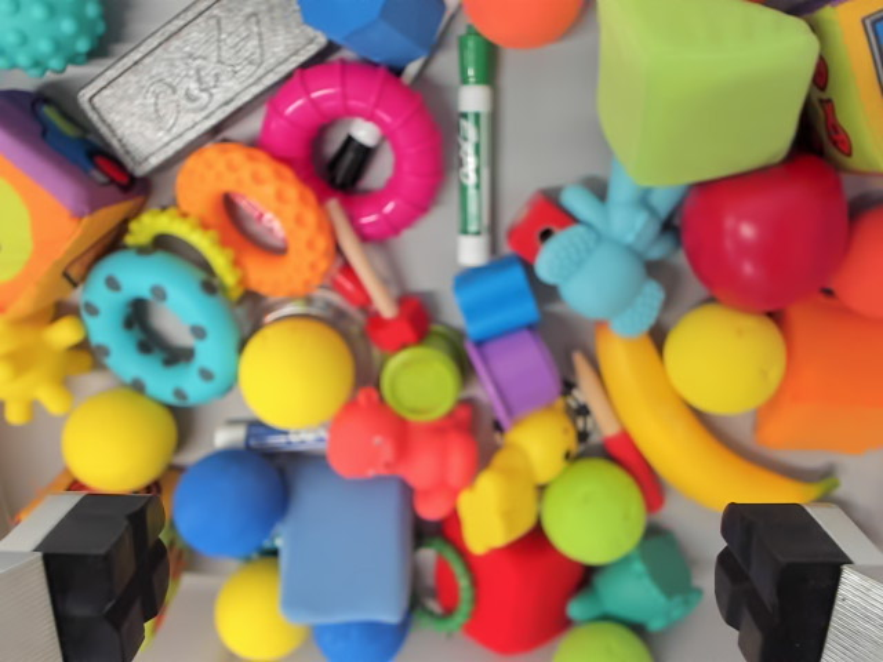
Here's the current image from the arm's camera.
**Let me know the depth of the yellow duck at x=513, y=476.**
38.6 centimeters

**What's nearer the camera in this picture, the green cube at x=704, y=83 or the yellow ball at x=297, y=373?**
the green cube

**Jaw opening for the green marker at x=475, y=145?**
1.8 centimeters

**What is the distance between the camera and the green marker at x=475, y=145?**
36.8 centimeters

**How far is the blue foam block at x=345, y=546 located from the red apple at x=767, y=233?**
28.4 centimeters

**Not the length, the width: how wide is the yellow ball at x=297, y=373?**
6.1 centimeters

